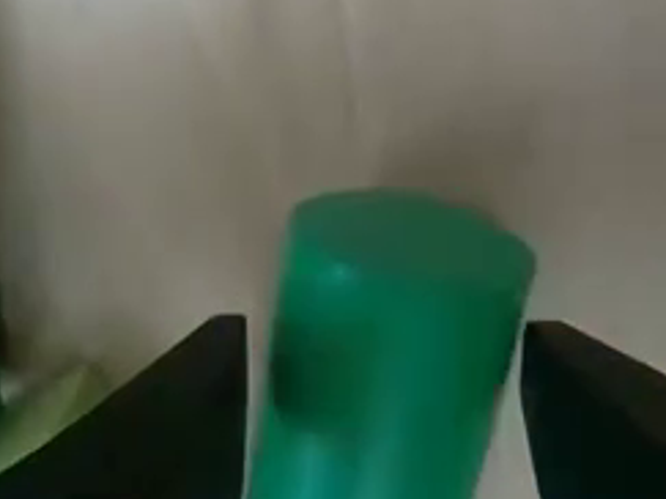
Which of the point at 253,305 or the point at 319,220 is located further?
the point at 253,305

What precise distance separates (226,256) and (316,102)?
0.026m

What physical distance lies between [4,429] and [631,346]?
9.1cm

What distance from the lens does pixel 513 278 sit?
4.03 inches

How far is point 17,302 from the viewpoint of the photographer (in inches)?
5.05

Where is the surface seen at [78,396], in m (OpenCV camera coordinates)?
(-0.037, 0.021, 0.128)

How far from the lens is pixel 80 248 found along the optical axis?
12.5cm

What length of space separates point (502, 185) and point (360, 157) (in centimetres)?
2.0

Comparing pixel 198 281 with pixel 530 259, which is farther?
pixel 198 281

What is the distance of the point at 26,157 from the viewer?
4.73 inches

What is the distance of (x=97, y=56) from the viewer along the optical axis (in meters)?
0.115

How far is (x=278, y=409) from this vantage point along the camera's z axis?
0.360ft

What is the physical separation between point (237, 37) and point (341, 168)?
0.075ft

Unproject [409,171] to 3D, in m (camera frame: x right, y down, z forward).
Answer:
(0.010, -0.011, 0.122)

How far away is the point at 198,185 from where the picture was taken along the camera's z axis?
12.2 cm

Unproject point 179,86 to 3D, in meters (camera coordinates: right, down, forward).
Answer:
(-0.021, -0.022, 0.117)

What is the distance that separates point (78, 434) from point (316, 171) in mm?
58

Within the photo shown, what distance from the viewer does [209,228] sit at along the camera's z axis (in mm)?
125

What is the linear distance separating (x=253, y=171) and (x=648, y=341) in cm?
6.3

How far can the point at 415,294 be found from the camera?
98 mm

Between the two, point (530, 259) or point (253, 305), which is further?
point (253, 305)
